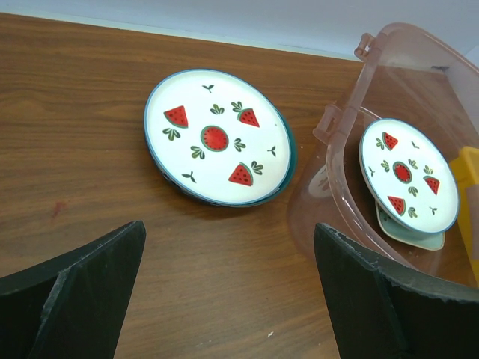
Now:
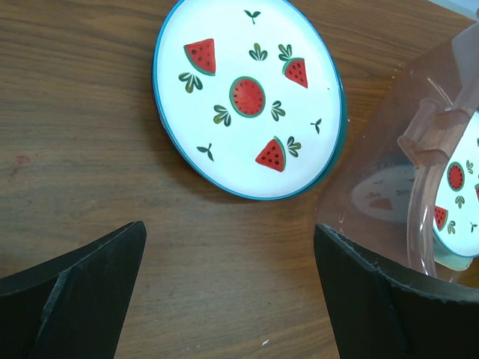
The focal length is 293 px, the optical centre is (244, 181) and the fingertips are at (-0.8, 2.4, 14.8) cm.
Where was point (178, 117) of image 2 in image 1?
[166, 156]
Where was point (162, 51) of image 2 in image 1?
[149, 117]
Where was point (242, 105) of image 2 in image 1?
[211, 143]
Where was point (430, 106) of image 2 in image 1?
[331, 109]
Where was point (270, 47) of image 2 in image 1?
[225, 105]
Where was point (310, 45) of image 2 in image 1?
[255, 100]
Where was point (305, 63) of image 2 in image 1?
[254, 111]
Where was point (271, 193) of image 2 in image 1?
[245, 201]
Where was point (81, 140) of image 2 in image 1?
[100, 187]
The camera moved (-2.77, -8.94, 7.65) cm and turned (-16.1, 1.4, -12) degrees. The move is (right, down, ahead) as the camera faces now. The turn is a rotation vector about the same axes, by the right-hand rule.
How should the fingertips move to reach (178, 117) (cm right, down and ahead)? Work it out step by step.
Same point in image 1: (166, 156)
Lens distortion: small
Corrected for the turn = (166, 156) rotated by (16.1, -1.4, 12) degrees = (169, 50)
Disparity in y = 50 − 117 = -67 px
Pixels from centre = 50 − 181 = -131 px
Depth = (focal length × move down − pixels from centre × move ahead) ÷ disparity = (293 × (-8.94) − (-131) × 7.65) ÷ (-67) = (-2619.42 − (-1002.15)) ÷ (-67) = -1617.27 ÷ (-67) = 24.1 cm
Right of the camera = (x − centre x) × depth ÷ focal length = (178 − 244) × 24.1 ÷ 293 = -5.4 cm
Down from the camera = (y − centre y) × depth ÷ focal length = (117 − 181) × 24.1 ÷ 293 = -5.3 cm
Offset = (right, down, depth) − fingertips = (-5.4, -5.3, 24.1) − (-0.8, 2.4, 14.8) = (-4.6, -7.7, 9.3) cm
Would closing now pinch that exact spot? no
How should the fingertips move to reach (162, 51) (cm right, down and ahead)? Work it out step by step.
Same point in image 1: (149, 117)
Lens distortion: small
Corrected for the turn = (149, 117) rotated by (16.1, -1.4, 12) degrees = (156, -1)
Disparity in y = -1 − 51 = -52 px
Pixels from centre = -1 − 181 = -182 px
Depth = (focal length × move down − pixels from centre × move ahead) ÷ disparity = (293 × (-8.94) − (-182) × 7.65) ÷ (-52) = (-2619.42 − (-1392.3)) ÷ (-52) = -1227.12 ÷ (-52) = 23.6 cm
Right of the camera ≈ -6.7 cm
Down from the camera ≈ -10.7 cm
Offset = (right, down, depth) − fingertips = (-6.7, -10.7, 23.6) − (-0.8, 2.4, 14.8) = (-5.9, -13.1, 8.8) cm
Would closing now pinch that exact spot? no
